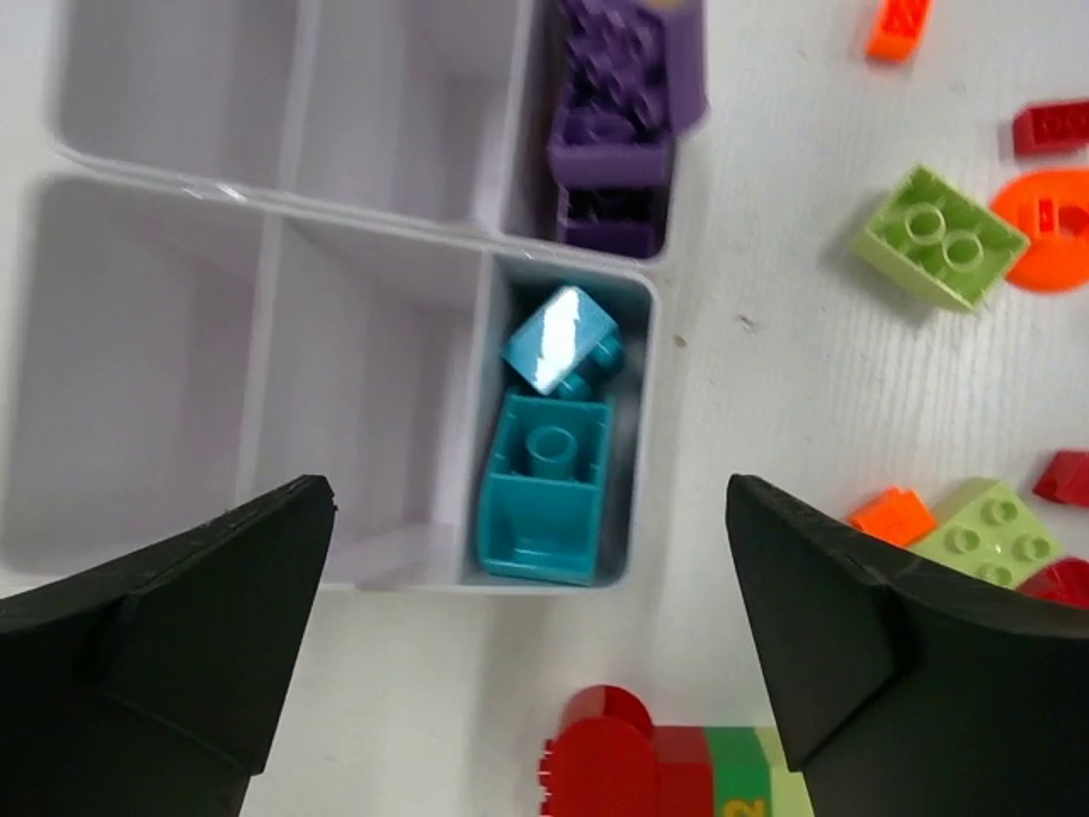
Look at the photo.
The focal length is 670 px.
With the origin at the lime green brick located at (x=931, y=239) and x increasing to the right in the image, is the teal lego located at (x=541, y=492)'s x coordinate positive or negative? negative
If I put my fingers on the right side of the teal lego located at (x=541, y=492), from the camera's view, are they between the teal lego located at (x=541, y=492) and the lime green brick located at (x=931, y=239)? yes
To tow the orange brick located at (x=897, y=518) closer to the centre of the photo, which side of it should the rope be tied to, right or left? left
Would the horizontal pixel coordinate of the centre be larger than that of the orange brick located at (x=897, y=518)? no
